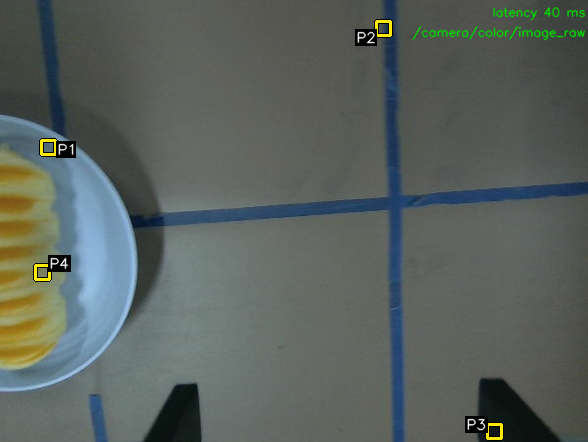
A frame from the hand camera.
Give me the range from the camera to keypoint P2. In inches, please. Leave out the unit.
12.9

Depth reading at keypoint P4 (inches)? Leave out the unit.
12.9

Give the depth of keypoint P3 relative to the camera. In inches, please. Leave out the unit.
5.2

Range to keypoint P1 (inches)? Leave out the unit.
13.1

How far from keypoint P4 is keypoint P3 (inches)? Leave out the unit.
12.1

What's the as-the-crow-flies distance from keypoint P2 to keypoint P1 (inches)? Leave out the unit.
10.1

